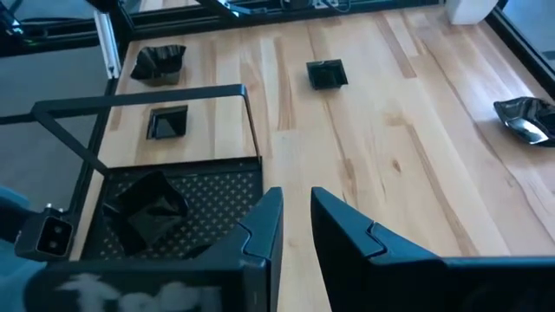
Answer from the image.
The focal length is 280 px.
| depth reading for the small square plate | 19.2 inches |
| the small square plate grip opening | 2.4 inches |
